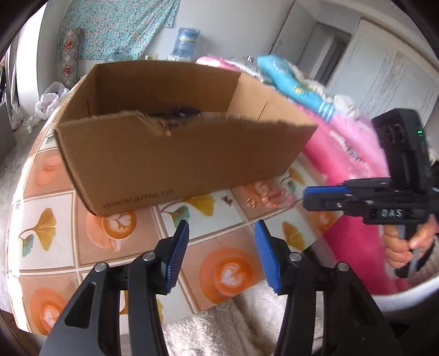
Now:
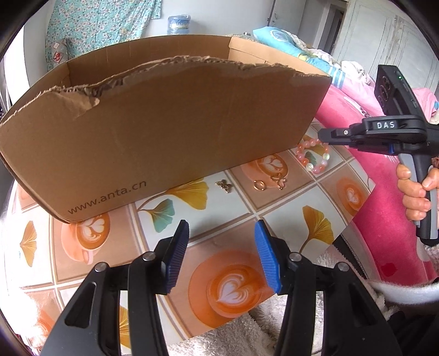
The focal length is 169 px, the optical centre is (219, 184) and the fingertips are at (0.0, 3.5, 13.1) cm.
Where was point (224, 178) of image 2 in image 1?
[226, 195]
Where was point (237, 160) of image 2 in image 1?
[237, 182]
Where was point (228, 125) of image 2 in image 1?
[238, 158]
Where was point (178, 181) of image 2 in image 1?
[193, 193]
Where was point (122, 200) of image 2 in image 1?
[150, 202]
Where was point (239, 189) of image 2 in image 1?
[237, 204]
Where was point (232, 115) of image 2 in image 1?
[242, 152]
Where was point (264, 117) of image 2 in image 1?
[262, 154]
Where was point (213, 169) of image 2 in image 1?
[219, 187]
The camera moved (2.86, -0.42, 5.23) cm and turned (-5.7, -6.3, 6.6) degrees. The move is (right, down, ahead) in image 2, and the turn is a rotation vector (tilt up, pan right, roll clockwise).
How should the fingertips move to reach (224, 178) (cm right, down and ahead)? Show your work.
Same point in image 1: (226, 195)
Lens distortion: small
Without the rotation = (226, 195) rotated by (5.7, 6.3, -6.6) degrees = (245, 176)
Shift in x = 245 - 224 = 21 px
Pixels from centre = 245 - 219 = 26 px
Depth = (focal length * move right - pixels from centre * move ahead) / shift = (169 * 2.86 - 26 * 5.23) / 21 = (483.34 - 135.98) / 21 = 347.36 / 21 = 16.5 cm
Right of the camera = (x - centre x) * depth / focal length = (224 - 219) * 16.5 / 169 = 0.5 cm
Down from the camera = (y - centre y) * depth / focal length = (178 - 184) * 16.5 / 169 = -0.6 cm
Offset = (right, down, depth) - fingertips = (0.5, -0.6, 16.5) - (0.0, 3.5, 13.1) = (0.5, -4.1, 3.4) cm
Between the fingers? no
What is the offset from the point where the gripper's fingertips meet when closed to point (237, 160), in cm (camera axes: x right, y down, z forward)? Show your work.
Same point in image 1: (237, 182)
Lens distortion: small
Without the rotation = (237, 182) rotated by (5.7, 6.3, -6.6) degrees = (255, 162)
Shift in x = 255 - 237 = 18 px
Pixels from centre = 255 - 219 = 36 px
Depth = (focal length * move right - pixels from centre * move ahead) / shift = (169 * 2.86 - 36 * 5.23) / 18 = (483.34 - 188.28) / 18 = 295.06 / 18 = 16.4 cm
Right of the camera = (x - centre x) * depth / focal length = (237 - 219) * 16.4 / 169 = 1.7 cm
Down from the camera = (y - centre y) * depth / focal length = (160 - 184) * 16.4 / 169 = -2.3 cm
Offset = (right, down, depth) - fingertips = (1.7, -2.3, 16.4) - (0.0, 3.5, 13.1) = (1.7, -5.8, 3.3) cm
Between the fingers? no
